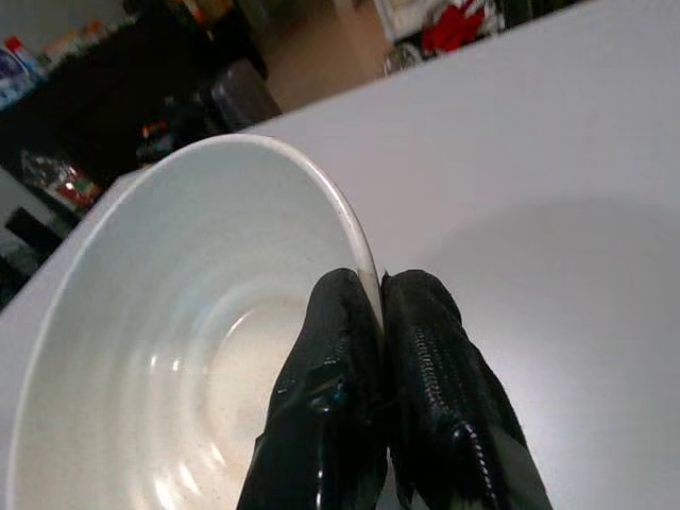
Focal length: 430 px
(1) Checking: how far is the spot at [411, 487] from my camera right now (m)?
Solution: The depth is 0.064 m.
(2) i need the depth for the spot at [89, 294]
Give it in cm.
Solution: Roughly 17.3 cm.
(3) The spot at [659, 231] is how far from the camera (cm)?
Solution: 22.3 cm, roughly.
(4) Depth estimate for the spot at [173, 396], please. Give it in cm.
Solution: Its depth is about 17.7 cm.
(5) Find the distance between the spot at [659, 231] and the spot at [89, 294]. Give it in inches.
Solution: About 10.6 in apart.
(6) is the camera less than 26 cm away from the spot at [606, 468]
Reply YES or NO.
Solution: YES.
